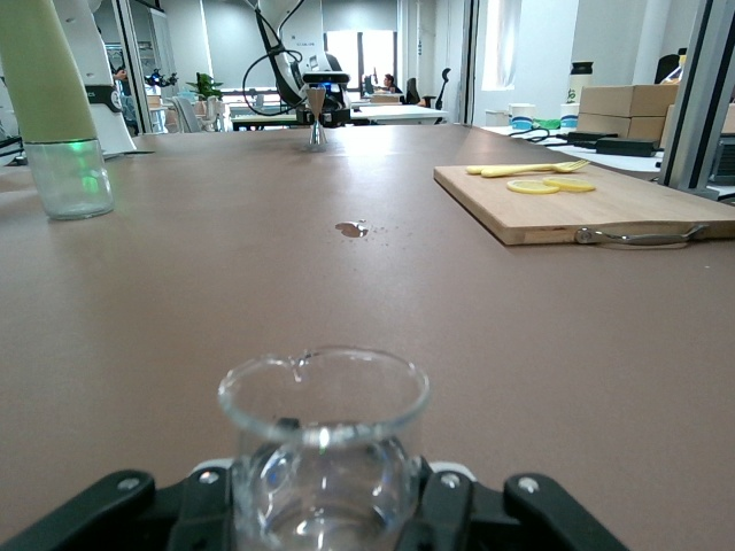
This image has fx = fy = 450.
Moving straight along its axis, the tool tip reaches the level of the wooden cutting board seen at <626, 206> after 28 centimeters.
To aim the arm at the wooden cutting board seen at <626, 206>, jog it 26 centimeters right and 10 centimeters up.
